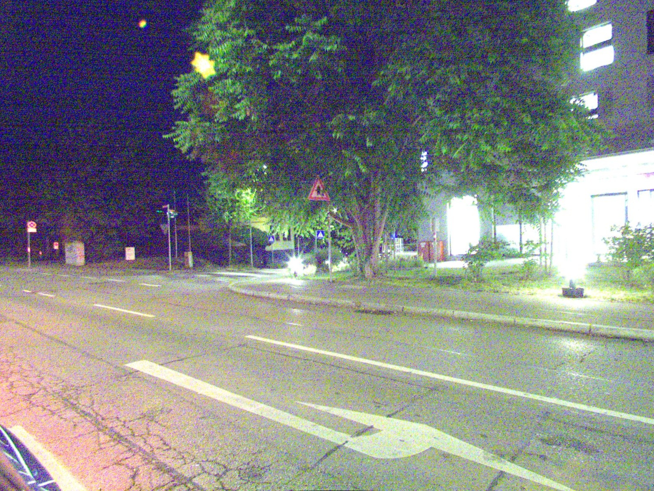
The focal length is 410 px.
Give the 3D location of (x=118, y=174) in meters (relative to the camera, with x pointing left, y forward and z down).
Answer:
(15.78, 31.33, -5.21)

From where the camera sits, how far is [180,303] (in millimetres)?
10560

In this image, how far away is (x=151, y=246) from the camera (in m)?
45.0

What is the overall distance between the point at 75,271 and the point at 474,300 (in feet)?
83.7

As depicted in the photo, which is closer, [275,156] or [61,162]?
[275,156]

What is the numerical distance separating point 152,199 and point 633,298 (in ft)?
101

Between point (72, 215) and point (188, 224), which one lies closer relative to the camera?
point (72, 215)

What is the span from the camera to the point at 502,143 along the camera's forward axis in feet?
26.4

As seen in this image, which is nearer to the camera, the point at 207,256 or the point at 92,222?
the point at 92,222

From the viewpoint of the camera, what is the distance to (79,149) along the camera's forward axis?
1160 inches

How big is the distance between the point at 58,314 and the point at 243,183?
21.8ft

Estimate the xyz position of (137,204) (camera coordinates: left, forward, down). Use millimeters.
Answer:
(13911, 30449, -2958)

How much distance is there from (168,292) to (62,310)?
3747 millimetres

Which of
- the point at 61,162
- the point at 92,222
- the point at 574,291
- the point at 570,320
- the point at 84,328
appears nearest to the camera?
the point at 570,320

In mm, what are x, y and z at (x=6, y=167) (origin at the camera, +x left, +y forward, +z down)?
(28279, 36706, -6640)

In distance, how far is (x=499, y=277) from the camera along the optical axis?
38.9ft

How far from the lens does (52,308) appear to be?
9.82 meters

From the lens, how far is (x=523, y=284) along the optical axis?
1049 cm

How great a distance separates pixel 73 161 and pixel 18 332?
26620 millimetres

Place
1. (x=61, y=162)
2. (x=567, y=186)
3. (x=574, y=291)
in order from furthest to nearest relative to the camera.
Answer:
1. (x=61, y=162)
2. (x=567, y=186)
3. (x=574, y=291)

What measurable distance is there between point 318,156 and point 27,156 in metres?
39.5

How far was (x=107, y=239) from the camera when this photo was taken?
1212 inches

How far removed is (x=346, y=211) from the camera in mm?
13825
